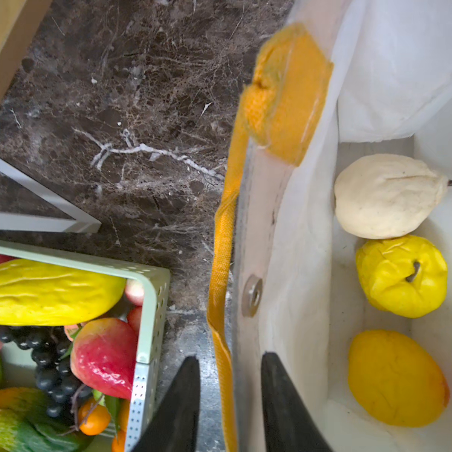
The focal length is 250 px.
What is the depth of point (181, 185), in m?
0.285
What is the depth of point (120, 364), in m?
0.211
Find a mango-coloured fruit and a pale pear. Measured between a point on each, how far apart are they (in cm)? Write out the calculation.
Mango-coloured fruit: at (394, 377), depth ≈ 20.4 cm
Pale pear: at (386, 195), depth ≈ 20.3 cm
Gap in the image plane ≈ 13.8 cm
Depth gap = 20.4 − 20.3 = 0.1 cm
Distance = √(gap in the image plane² + depth gap²) = √(13.8² + 0.1²) = 13.8 cm
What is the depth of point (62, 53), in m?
0.298
